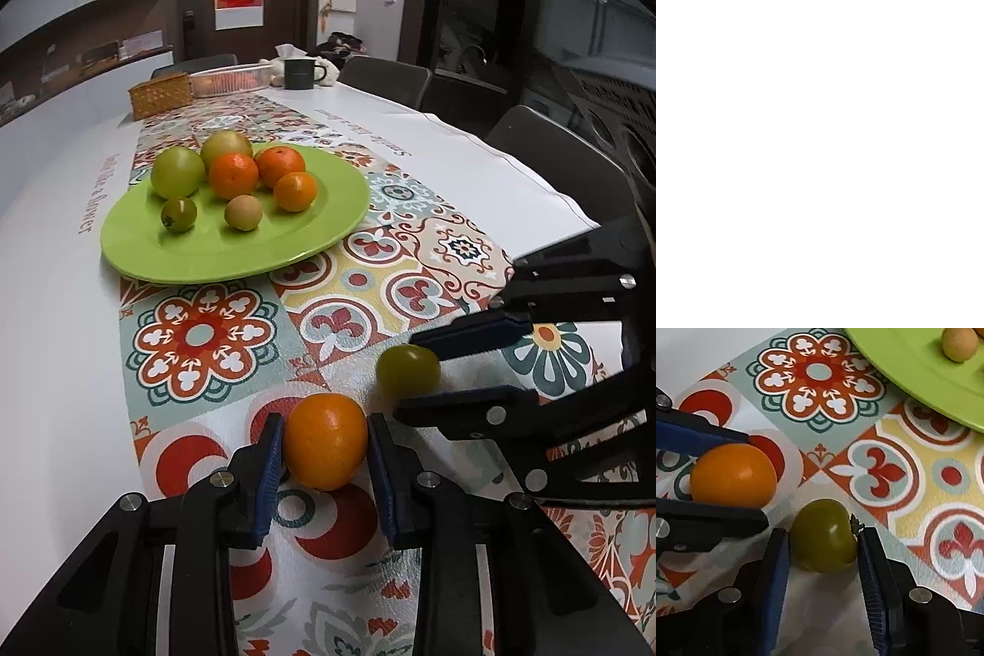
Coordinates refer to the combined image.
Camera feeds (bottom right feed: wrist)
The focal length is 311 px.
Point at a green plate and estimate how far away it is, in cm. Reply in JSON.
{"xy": [920, 359], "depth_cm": 18.2}
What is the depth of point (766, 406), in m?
0.17
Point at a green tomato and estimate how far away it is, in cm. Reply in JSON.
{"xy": [822, 535], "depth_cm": 10.4}
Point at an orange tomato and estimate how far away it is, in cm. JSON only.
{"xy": [734, 482], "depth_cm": 11.5}
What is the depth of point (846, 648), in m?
0.11
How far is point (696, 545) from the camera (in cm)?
10.0
